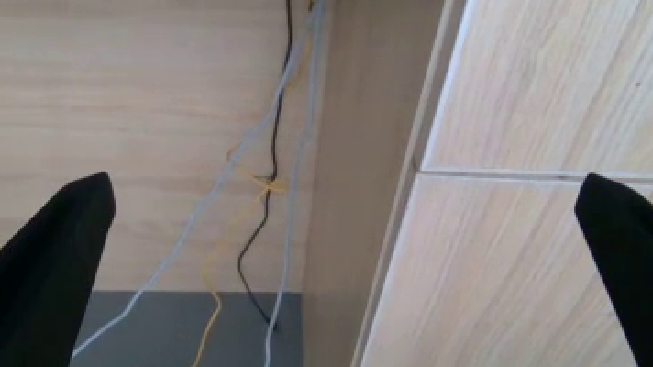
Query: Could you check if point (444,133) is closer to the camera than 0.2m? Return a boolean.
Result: False
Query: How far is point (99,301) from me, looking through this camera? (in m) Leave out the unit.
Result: 1.225
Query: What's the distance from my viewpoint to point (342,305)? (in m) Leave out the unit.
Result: 0.657
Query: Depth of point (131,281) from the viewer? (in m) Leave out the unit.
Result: 1.231
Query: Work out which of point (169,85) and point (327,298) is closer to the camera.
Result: point (327,298)
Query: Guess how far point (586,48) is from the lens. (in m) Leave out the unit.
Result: 0.320
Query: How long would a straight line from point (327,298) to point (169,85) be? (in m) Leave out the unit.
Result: 0.396
